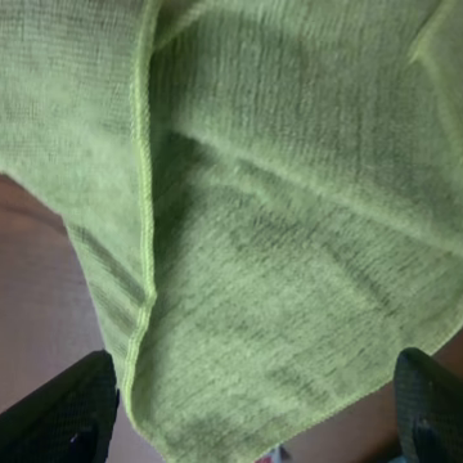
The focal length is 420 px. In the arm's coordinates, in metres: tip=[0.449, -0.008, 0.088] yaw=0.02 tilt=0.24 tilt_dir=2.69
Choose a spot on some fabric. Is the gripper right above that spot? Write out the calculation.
Fabric: pixel (260, 142)
Going straight down, the gripper lands at: (296, 244)
Error right in the image ≈ -0.011 m
Error up in the image ≈ 0.046 m
Image right, in the arm's axes = (cos(yaw), sin(yaw)) = (cos(0.02), sin(0.02)) = (1.000, 0.020)
Image up, in the arm's axes = (-sin(yaw), cos(yaw)) = (-0.020, 1.000)
Move = error right * image right + error up * image up = -0.011 * (1.000, 0.020) + 0.046 * (-0.020, 1.000) = (-0.012, 0.046) m
Target = tip + move = (0.449, -0.008) + (-0.012, 0.046) = (0.437, 0.038) m
Distance to move = sqrt((-0.012)^2 + 0.046^2) = 0.048 m
Lined up (within 0.02 m)? 0.048 >= 0.02, so no
